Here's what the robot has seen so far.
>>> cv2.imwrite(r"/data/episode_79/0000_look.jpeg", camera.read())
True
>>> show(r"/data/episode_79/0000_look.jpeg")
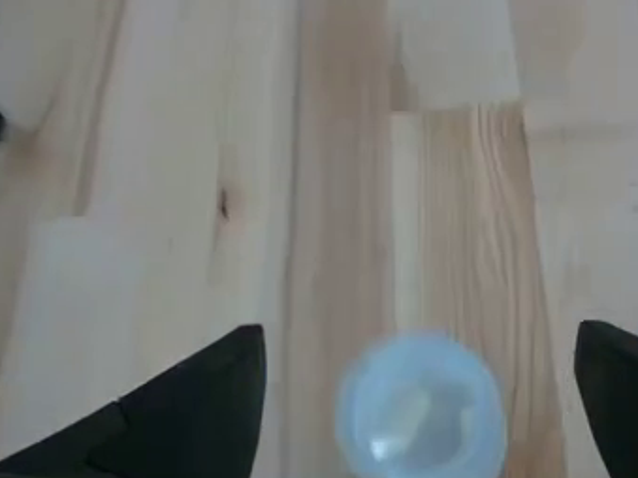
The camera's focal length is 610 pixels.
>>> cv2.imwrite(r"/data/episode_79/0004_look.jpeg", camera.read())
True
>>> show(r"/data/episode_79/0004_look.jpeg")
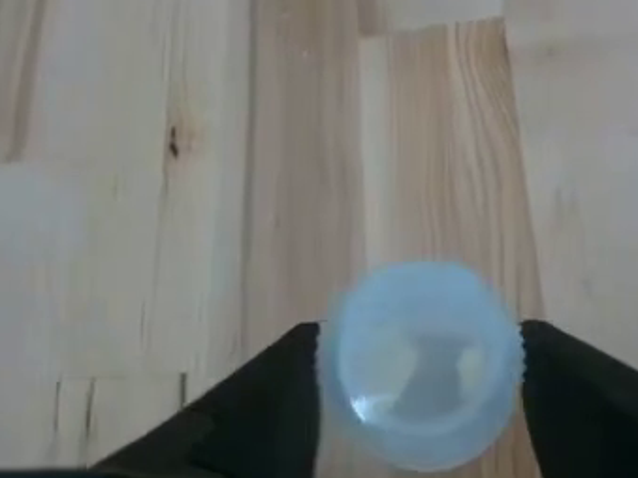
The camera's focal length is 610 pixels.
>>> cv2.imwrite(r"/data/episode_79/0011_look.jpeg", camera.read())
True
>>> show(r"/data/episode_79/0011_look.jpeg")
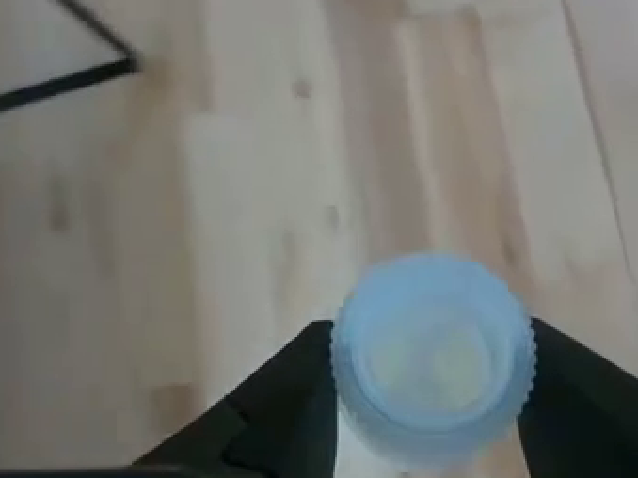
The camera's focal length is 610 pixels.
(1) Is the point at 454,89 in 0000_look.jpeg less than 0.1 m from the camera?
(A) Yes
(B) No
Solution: B
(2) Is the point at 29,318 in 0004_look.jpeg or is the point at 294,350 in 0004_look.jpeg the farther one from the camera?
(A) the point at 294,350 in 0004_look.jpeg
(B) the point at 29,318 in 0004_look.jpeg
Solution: B
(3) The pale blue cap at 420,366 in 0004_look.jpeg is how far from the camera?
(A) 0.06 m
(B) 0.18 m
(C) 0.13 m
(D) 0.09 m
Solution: D
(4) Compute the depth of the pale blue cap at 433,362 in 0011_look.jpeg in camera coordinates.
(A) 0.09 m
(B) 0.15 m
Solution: A
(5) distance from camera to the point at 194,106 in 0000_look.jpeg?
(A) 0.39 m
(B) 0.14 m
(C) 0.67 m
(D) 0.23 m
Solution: D
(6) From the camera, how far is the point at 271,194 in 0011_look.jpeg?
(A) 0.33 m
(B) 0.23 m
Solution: A
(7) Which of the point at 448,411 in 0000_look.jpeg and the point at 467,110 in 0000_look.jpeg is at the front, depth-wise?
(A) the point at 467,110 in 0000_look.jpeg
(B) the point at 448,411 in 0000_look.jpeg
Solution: B
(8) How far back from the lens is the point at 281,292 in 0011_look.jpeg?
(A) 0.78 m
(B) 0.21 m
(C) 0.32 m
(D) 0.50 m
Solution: C
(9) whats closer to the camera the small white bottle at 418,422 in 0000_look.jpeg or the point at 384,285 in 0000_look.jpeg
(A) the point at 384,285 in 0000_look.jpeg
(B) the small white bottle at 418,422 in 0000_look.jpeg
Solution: B
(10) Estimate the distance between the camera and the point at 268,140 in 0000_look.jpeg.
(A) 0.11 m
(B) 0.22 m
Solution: B
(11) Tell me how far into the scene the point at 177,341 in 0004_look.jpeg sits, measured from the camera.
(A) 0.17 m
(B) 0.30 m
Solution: A
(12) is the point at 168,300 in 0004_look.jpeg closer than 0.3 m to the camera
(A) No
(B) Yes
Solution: B
